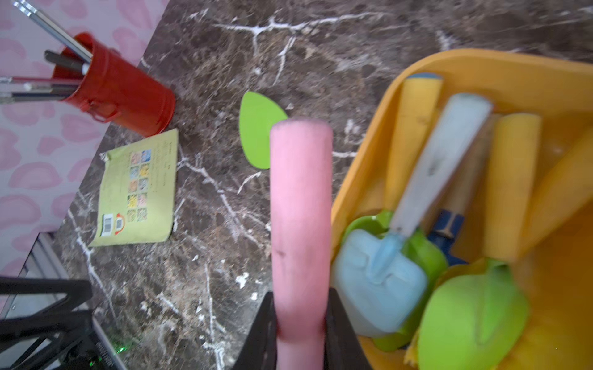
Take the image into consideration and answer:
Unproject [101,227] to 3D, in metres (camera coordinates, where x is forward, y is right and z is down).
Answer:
(0.371, -0.345, 0.070)

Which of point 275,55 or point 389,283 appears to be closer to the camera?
point 389,283

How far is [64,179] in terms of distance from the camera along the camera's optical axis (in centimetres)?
43.8

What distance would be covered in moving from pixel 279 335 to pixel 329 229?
4.1cm

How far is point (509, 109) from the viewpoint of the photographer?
0.556 feet

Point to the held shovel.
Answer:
(300, 208)

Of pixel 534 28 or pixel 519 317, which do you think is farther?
pixel 534 28

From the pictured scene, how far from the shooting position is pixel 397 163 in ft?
0.55

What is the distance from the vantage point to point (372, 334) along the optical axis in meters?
0.18

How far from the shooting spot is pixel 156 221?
323 mm

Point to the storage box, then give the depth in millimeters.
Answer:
[481, 63], 152 millimeters

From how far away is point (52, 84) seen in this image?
247mm

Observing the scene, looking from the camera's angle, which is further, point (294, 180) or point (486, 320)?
point (486, 320)

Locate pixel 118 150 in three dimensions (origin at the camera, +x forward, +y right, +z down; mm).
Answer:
(385, -326, -61)

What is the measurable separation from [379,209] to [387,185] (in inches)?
1.61

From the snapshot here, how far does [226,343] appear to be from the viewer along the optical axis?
25.0 cm

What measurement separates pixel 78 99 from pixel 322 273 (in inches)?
14.26

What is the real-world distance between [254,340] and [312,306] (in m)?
0.02

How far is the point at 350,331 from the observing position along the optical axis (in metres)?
0.07
